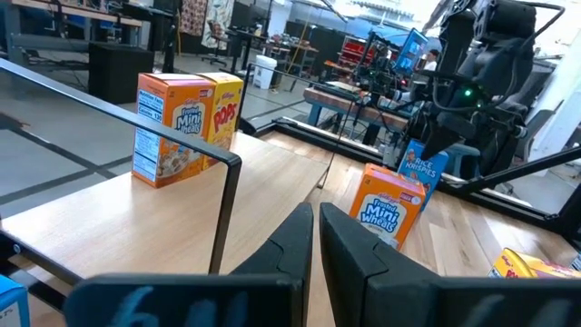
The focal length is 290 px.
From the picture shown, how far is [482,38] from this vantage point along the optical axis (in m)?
0.459

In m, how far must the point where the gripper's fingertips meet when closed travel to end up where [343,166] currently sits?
0.610

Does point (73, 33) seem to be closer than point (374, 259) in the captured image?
No

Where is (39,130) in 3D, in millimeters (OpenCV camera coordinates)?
(-1866, -266, 2146)

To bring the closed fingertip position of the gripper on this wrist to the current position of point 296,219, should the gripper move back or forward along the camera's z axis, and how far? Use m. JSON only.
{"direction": "back", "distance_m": 0.021}

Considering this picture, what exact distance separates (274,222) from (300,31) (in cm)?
446.4

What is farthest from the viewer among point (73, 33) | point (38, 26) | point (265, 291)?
point (73, 33)

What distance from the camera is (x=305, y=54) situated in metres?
4.292

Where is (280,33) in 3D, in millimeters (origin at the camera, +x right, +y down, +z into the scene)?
(-171, -1993, 4386)

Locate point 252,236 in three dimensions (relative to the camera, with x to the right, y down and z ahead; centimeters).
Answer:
(-4.1, 7.3, 30.8)

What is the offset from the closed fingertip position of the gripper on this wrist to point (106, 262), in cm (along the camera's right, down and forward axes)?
(-15.4, 5.6, 11.6)

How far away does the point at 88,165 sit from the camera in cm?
188.2

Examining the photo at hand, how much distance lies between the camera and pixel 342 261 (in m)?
0.075

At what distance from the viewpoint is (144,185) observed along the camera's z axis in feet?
1.100

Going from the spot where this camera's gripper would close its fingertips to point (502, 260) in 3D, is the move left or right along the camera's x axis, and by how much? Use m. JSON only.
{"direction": "right", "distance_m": 0.178}

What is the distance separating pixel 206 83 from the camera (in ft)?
1.119

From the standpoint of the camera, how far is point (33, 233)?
0.762 feet

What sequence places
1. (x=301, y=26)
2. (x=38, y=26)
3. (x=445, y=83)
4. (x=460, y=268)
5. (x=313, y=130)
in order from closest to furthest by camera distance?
(x=460, y=268) → (x=445, y=83) → (x=313, y=130) → (x=38, y=26) → (x=301, y=26)

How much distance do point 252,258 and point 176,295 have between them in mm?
31

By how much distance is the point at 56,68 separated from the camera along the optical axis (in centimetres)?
328.6

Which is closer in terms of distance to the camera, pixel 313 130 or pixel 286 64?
pixel 313 130

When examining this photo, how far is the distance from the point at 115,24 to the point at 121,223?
406.9 centimetres

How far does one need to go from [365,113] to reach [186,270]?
1.749 m

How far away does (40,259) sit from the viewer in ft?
0.721

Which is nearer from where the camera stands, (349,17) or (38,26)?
(38,26)

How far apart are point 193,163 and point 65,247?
170mm

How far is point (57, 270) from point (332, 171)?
0.525 m
